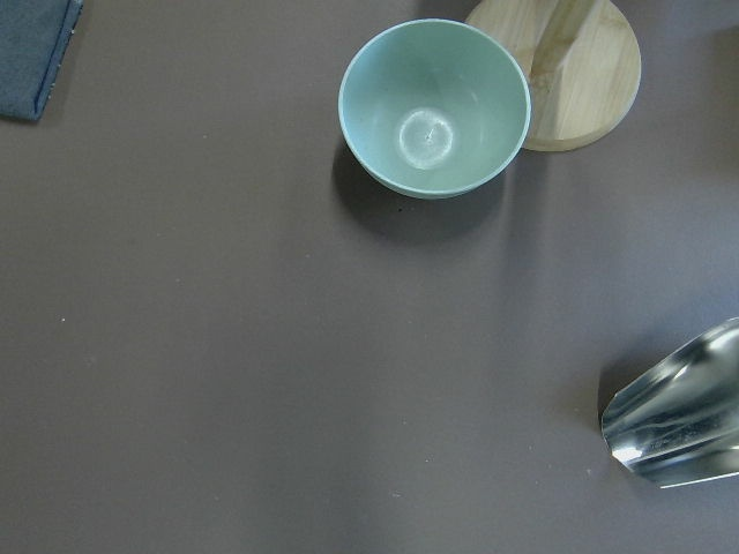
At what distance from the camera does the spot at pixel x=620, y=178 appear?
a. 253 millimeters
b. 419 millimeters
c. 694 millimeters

b

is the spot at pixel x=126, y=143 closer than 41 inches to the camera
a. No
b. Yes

b

